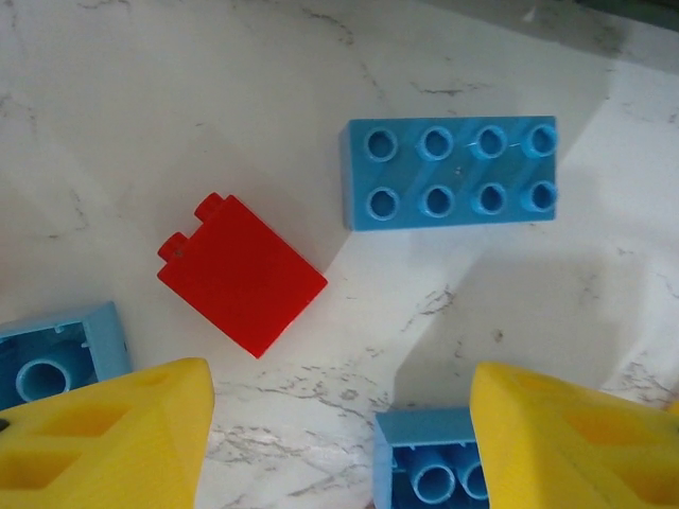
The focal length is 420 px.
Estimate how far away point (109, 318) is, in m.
0.124
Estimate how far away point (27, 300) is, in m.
0.126
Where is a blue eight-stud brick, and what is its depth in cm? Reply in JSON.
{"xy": [452, 173], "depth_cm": 11.9}
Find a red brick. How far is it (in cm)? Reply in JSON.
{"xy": [242, 278], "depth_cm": 12.0}
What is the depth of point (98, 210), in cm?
12.6
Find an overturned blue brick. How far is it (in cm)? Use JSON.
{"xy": [425, 468], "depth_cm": 12.6}
